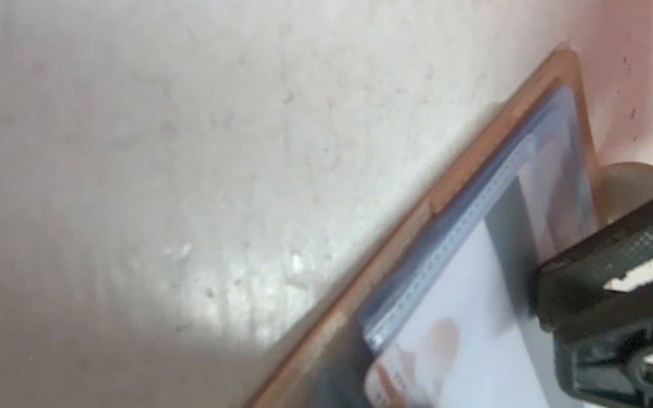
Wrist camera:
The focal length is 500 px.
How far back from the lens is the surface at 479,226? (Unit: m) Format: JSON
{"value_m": 0.102}
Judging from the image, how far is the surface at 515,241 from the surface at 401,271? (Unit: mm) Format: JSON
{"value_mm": 39}
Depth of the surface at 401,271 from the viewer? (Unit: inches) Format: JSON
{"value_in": 3.5}
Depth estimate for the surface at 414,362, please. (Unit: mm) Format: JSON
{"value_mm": 98}
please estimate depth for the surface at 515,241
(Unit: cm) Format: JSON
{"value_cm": 11.4}
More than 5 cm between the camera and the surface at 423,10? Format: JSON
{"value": true}
